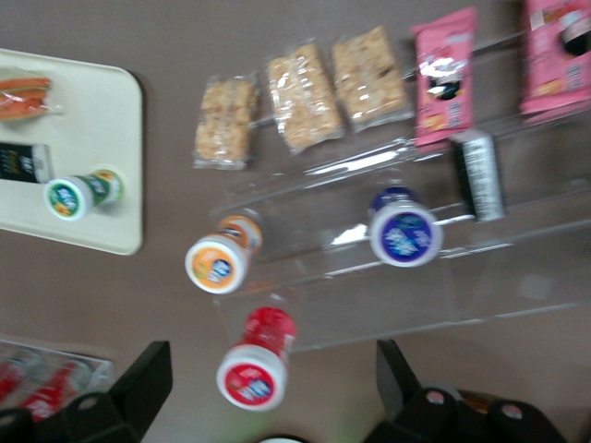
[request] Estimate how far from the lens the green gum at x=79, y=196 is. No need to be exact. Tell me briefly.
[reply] Looks like 44 cm.
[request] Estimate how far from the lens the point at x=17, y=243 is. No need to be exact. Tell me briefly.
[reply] Looks like 58 cm.
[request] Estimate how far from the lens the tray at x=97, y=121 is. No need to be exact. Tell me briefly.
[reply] Looks like 49 cm.
